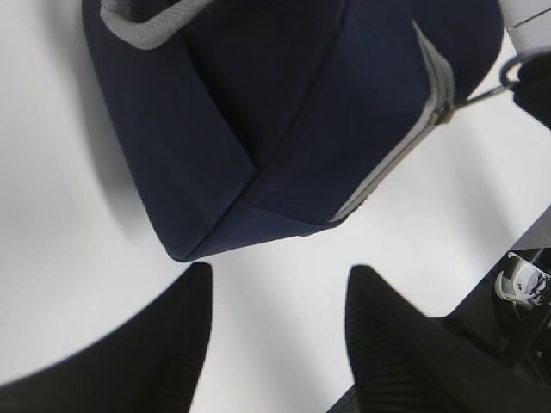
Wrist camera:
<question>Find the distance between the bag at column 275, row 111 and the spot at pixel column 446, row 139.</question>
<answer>about 43.0cm</answer>
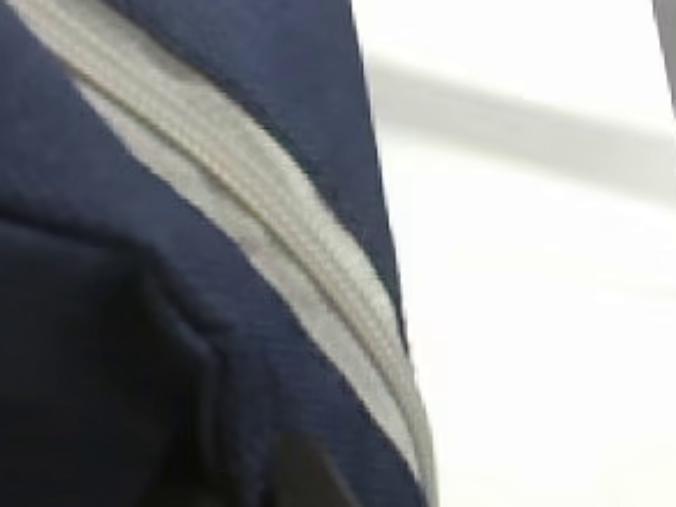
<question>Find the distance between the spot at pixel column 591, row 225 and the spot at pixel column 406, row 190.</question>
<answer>about 7.5cm</answer>
